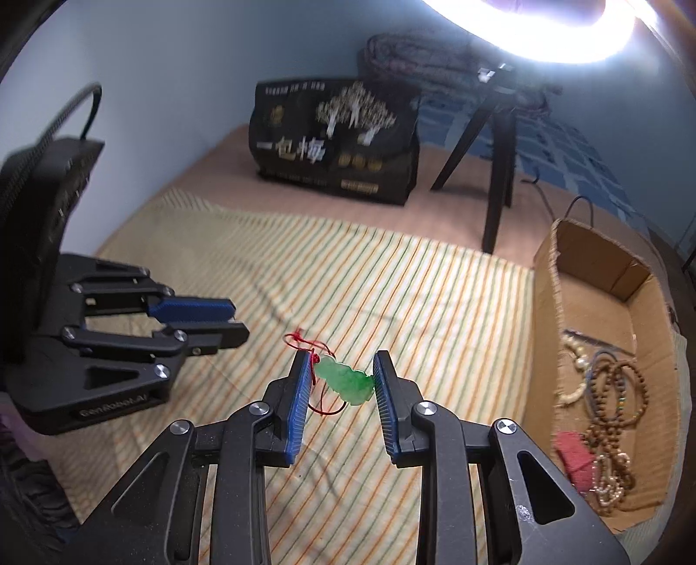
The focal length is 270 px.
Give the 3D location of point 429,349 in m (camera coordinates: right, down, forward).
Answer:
(0.067, 0.047, 0.195)

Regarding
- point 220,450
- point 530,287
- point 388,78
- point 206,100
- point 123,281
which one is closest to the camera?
point 220,450

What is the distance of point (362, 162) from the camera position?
283mm

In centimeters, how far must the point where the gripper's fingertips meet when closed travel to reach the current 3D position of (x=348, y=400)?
2.1

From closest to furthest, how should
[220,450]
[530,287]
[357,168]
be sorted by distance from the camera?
[220,450] < [530,287] < [357,168]

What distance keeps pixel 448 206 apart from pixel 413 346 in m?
0.202

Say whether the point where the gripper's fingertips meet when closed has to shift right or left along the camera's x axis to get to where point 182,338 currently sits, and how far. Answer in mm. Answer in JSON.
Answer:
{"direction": "left", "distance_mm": 81}

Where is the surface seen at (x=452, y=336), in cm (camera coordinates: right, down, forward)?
(8.8, 3.8, 20.0)

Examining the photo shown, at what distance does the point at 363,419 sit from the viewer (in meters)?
0.167

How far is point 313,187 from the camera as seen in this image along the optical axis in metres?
0.342

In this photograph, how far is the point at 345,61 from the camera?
0.722 metres

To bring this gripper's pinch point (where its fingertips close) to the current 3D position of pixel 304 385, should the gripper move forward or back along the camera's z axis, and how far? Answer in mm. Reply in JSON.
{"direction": "back", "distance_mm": 32}

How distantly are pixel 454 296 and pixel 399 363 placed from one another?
0.081m

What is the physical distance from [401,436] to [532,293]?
0.226 meters

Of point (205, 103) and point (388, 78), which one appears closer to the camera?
point (205, 103)

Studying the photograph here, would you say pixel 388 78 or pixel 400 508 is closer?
pixel 400 508

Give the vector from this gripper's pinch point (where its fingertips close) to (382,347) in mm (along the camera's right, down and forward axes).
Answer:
(29, 8, 71)

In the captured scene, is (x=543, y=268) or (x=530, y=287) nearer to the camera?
(x=543, y=268)

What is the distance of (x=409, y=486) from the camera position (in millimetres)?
135

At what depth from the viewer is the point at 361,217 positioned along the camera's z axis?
0.984 ft

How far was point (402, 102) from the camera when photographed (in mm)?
236

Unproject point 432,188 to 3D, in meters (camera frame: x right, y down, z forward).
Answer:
(0.123, -0.138, 0.335)

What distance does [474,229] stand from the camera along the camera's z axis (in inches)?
11.10

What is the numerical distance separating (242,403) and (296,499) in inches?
3.23

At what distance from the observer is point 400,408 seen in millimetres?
78

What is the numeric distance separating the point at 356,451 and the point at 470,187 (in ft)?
1.173

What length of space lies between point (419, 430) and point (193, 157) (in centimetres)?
60.8
